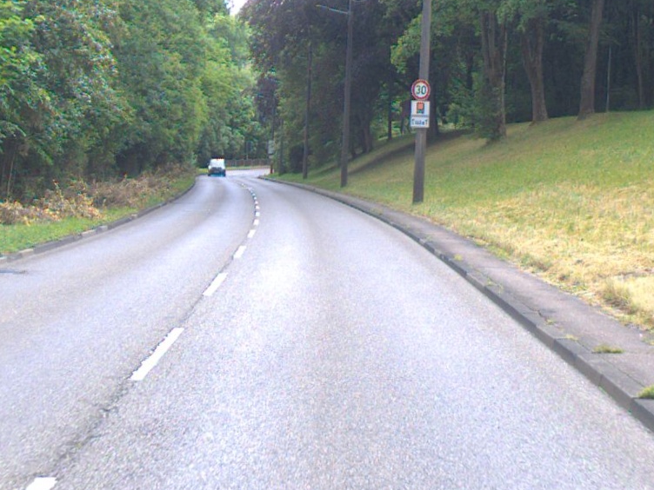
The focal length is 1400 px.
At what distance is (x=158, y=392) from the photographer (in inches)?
374

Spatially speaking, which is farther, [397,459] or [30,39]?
[30,39]

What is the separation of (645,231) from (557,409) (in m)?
12.6

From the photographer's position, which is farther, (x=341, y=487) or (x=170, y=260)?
(x=170, y=260)

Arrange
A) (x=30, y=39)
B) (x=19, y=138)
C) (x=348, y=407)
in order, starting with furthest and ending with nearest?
(x=19, y=138), (x=30, y=39), (x=348, y=407)

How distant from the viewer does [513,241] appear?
23741mm

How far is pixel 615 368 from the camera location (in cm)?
1002

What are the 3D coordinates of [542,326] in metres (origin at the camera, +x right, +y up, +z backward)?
(1.97, -0.71, -12.84)

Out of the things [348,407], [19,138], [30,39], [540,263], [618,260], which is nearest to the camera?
[348,407]

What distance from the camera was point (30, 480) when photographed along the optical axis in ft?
22.7

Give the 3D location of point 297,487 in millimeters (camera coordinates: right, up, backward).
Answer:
(-140, -1111, -6820)

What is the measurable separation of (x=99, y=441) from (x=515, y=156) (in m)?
45.4

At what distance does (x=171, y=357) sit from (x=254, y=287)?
6136 millimetres

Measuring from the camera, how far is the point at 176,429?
27.2ft

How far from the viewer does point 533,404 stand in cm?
916

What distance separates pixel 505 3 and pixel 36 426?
46995mm

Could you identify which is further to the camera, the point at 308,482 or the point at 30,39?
the point at 30,39

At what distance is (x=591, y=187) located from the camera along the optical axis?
108 feet

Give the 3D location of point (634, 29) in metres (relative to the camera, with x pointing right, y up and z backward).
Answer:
(16.88, 11.27, -76.14)

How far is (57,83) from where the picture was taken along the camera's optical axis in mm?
34174

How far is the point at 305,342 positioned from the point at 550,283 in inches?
227

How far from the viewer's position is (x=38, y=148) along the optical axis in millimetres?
39719

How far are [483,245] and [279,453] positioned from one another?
57.3 feet
